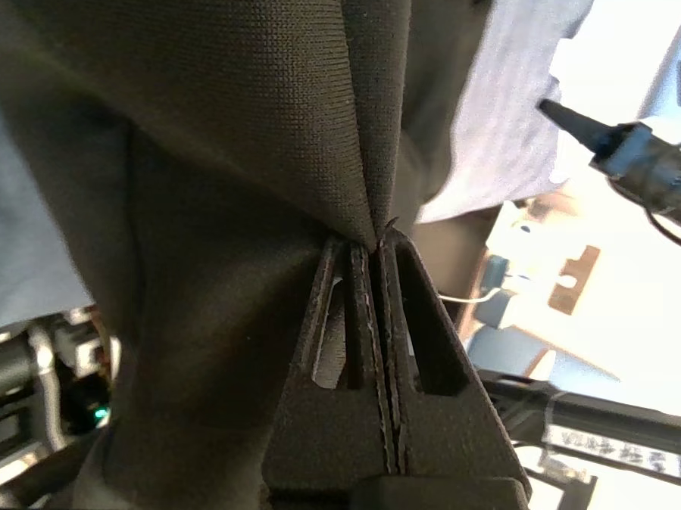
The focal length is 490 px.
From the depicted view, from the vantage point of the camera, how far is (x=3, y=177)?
22.5 cm

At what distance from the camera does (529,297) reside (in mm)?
1518

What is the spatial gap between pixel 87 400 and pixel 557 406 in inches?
27.08

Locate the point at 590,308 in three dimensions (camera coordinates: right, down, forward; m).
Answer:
(0.749, 0.160, 1.506)

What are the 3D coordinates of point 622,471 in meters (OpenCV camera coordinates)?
(0.259, 0.199, 0.460)

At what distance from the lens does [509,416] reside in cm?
51.3

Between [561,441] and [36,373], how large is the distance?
68.2cm

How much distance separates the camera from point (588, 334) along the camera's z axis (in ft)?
4.988

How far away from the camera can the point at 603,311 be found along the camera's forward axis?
1.493 m

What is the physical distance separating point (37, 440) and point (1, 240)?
1.990ft

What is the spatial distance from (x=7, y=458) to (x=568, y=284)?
57.09 inches

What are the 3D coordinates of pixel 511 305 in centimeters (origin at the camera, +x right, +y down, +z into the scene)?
(49.7, 14.7, 145.9)

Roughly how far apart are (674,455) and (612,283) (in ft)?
3.786

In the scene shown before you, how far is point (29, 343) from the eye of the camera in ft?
2.216

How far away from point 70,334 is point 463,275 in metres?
0.990

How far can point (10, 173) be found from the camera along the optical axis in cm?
22.6

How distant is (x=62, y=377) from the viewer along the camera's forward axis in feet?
2.415

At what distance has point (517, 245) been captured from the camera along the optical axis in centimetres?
141.4
